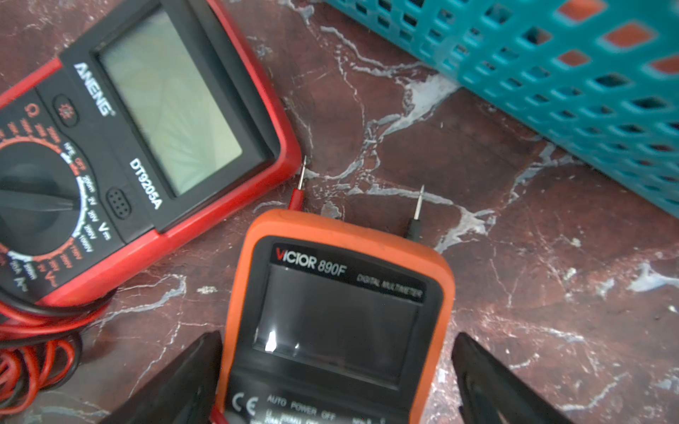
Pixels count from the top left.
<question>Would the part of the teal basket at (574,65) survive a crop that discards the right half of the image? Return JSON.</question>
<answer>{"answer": "no"}</answer>
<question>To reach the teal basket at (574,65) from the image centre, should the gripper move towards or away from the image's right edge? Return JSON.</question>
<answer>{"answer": "towards"}</answer>
